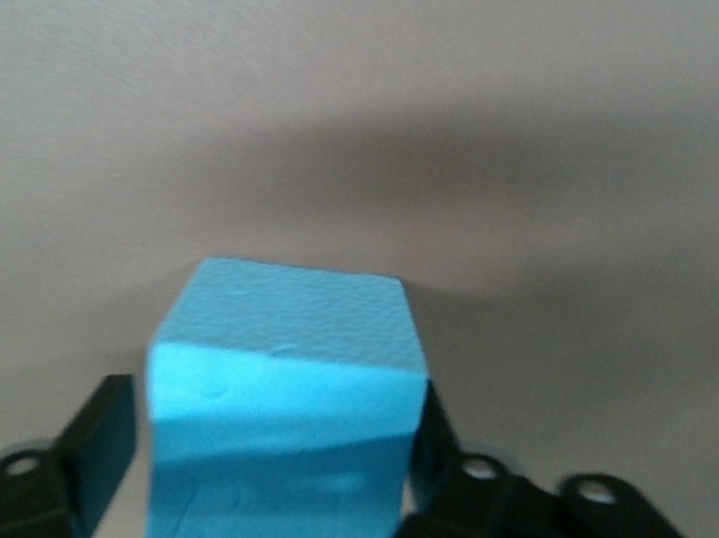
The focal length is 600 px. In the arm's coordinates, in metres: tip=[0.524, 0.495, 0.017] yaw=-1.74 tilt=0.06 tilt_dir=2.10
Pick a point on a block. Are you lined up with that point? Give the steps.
Block: at (286, 372)
Going straight down, the gripper lands at: (273, 402)
Error right in the picture: about 0.006 m
Error up in the picture: about 0.023 m
Picture right, in the arm's axes = (cos(yaw), sin(yaw)) = (cos(-1.74), sin(-1.74)) = (-0.168, -0.986)
Picture up, in the arm's axes = (-sin(yaw), cos(yaw)) = (0.986, -0.168)
Move = error right * picture right + error up * picture up = 0.006 * (-0.168, -0.986) + 0.023 * (0.986, -0.168) = (0.022, -0.010) m
Goal = tip + move = (0.524, 0.495) + (0.022, -0.010) = (0.546, 0.485) m
Length of the move = sqrt(0.022^2 + (-0.010)^2) = 0.024 m
Lined up (within 0.02 m)? 0.024 >= 0.02, so no
